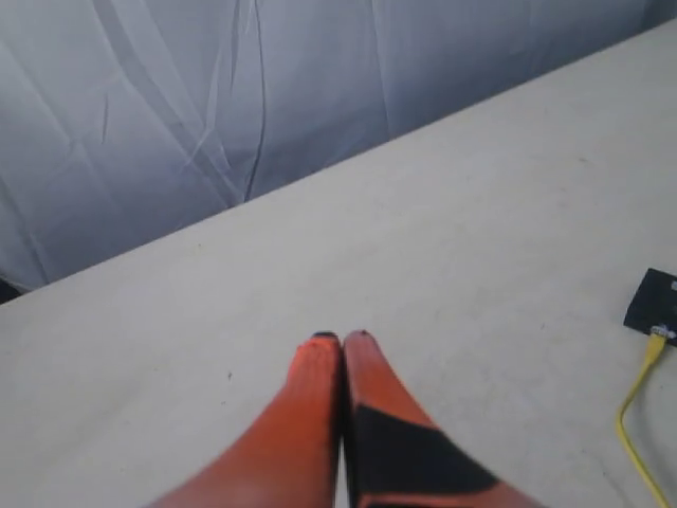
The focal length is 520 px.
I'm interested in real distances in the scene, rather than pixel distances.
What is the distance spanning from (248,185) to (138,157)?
154mm

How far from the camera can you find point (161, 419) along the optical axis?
0.454m

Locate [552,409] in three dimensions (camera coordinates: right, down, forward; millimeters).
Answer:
(167, 138, 407)

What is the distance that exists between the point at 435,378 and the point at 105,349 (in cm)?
32.3

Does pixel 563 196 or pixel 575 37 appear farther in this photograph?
pixel 575 37

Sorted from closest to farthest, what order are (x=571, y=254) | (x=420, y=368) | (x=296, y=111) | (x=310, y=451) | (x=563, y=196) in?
(x=310, y=451), (x=420, y=368), (x=571, y=254), (x=563, y=196), (x=296, y=111)

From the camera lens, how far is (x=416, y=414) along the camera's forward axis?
0.271 feet

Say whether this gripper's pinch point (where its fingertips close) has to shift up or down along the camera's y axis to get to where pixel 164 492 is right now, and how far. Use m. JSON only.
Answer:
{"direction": "down", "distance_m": 0.171}

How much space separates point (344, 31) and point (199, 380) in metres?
0.447

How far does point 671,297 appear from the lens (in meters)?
0.445

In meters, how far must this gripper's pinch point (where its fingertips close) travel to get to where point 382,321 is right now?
0.380

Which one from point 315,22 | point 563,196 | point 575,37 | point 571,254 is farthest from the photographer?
point 575,37

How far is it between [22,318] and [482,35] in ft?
2.253

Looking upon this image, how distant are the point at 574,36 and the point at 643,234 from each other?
44.0cm

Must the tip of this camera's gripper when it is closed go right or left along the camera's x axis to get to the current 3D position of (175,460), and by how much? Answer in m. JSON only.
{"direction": "left", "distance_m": 0.132}

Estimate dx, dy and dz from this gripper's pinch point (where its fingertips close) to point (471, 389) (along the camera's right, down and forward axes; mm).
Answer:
(109, 99, 310)

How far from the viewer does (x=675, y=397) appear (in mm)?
398

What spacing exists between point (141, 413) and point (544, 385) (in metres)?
0.343

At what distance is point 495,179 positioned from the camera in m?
0.617

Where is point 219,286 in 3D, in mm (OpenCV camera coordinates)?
(-126, 60, 559)

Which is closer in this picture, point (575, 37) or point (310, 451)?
point (310, 451)

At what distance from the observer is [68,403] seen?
1.581 feet

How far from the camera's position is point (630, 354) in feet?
1.410

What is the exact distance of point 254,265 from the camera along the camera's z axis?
575 millimetres

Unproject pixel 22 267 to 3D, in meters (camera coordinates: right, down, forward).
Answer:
(-0.392, 0.046, 0.658)

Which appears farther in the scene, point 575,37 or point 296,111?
point 575,37

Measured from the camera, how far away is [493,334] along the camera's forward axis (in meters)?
0.464
